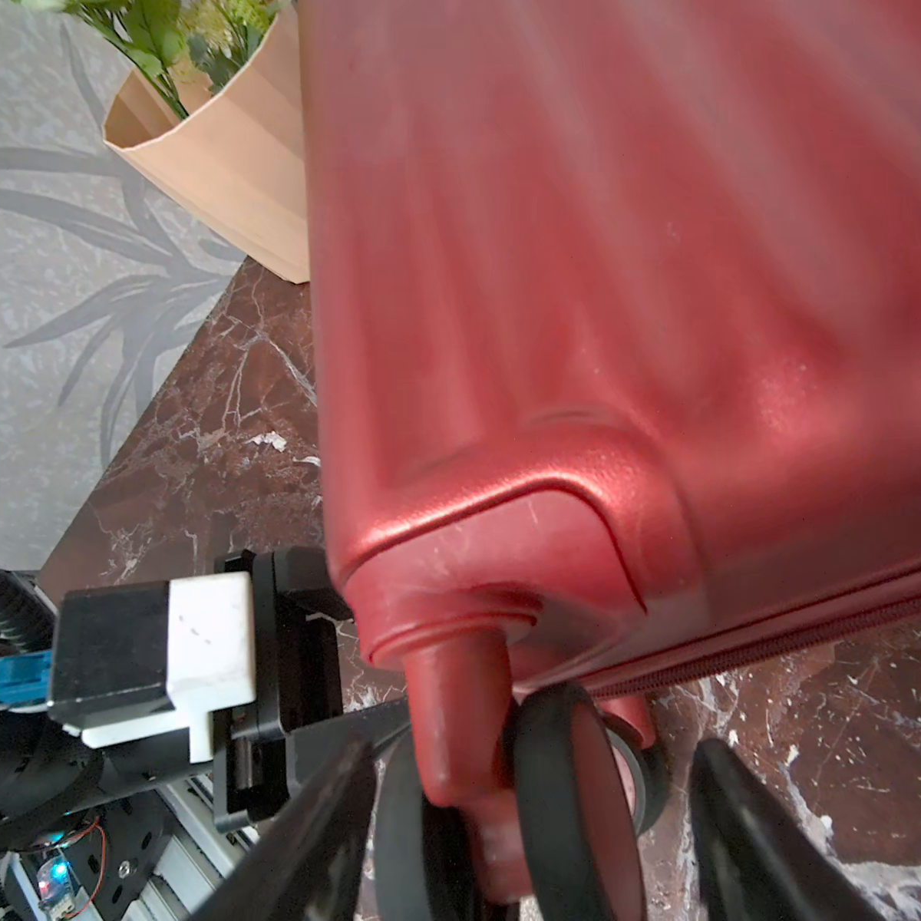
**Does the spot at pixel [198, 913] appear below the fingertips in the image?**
Yes.

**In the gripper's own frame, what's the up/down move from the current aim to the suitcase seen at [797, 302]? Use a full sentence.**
Measured in the wrist cam image, the suitcase's vertical distance from the end effector's aim line is 2.8 in up.

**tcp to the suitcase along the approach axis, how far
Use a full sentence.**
The gripper's remaining advance to be level with the suitcase is 1.1 in.

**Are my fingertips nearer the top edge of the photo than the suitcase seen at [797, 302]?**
No.

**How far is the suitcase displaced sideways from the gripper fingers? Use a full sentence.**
To line the gripper up with the suitcase, it needs to move 1.8 in to the right.

